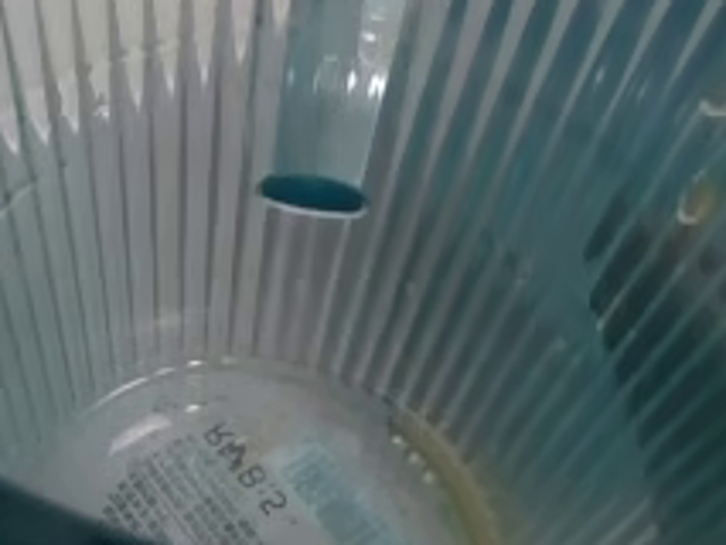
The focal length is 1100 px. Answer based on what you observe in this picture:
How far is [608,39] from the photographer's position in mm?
128

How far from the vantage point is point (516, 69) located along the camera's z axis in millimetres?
136

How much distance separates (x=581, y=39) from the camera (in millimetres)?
130

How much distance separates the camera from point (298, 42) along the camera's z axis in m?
0.14

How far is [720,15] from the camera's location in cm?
11.9

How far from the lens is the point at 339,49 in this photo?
0.463 feet
